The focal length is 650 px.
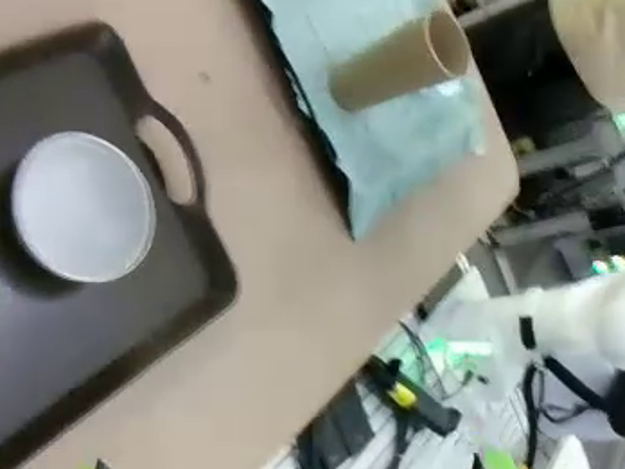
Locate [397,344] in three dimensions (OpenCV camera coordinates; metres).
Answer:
(0.136, 0.174, 1.023)

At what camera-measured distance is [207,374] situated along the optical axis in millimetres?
592

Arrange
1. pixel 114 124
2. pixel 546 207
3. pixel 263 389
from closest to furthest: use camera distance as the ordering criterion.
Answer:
pixel 114 124, pixel 263 389, pixel 546 207

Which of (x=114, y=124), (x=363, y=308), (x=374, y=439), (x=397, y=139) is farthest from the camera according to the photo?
(x=374, y=439)

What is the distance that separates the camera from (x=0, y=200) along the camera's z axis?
1.574ft

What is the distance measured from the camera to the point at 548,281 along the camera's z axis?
314.1 centimetres

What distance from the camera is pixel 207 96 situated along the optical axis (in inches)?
25.93

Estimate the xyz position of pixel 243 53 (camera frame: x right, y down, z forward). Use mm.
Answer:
(-78, -202, 706)

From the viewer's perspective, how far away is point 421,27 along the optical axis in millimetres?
669

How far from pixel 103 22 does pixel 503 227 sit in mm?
2339

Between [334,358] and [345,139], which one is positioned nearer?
[334,358]

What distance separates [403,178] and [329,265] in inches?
7.17

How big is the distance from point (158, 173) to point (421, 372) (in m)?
0.626

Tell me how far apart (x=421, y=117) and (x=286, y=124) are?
0.256 metres

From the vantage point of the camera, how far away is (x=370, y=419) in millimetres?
939

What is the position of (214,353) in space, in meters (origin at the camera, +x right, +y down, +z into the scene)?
(-0.093, 0.111, 0.603)

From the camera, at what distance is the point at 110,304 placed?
1.750 feet

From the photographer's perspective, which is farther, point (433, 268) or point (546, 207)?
point (546, 207)

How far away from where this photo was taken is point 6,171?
48.7 centimetres

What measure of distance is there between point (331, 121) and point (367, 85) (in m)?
0.061

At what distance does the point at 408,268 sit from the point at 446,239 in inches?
4.27

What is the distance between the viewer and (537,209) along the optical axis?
8.647 feet

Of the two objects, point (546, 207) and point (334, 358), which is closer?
point (334, 358)
